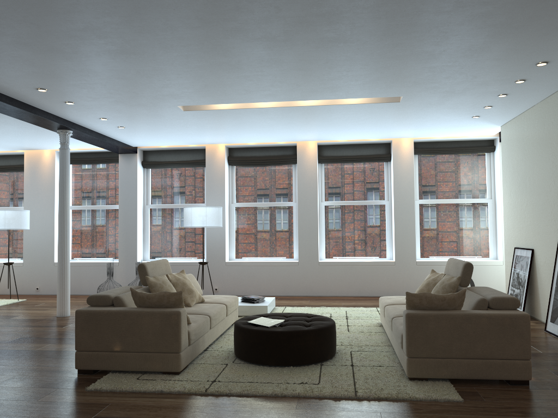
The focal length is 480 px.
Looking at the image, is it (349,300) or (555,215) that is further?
(349,300)

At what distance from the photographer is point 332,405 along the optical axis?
11.7ft

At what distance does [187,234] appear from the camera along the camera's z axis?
32.9 ft

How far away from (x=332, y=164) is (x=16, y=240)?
6992mm

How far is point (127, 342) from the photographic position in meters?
4.34

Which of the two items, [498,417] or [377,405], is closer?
[498,417]

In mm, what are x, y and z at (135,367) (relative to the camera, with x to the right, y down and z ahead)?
(-1283, 1415, 4319)

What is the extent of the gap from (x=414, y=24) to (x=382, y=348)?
323cm

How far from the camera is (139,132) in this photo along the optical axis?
27.2 ft

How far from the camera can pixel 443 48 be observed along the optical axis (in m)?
4.56

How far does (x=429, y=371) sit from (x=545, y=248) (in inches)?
137

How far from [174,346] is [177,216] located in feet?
19.7

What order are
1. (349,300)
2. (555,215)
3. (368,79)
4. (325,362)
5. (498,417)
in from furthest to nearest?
(349,300) > (555,215) > (368,79) > (325,362) > (498,417)

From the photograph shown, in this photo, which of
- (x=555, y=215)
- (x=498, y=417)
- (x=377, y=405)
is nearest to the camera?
(x=498, y=417)

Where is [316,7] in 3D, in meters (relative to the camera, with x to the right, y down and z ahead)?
(0.29, -1.54, 3.69)

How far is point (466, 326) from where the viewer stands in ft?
13.1

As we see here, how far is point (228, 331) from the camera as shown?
610 cm

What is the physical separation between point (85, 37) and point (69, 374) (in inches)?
119

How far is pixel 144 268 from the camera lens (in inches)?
212

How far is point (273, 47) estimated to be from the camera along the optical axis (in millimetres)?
4484

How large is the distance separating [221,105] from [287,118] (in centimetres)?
110

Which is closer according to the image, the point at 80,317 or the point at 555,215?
the point at 80,317

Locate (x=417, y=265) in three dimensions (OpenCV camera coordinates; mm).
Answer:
(2623, 1067, 9141)
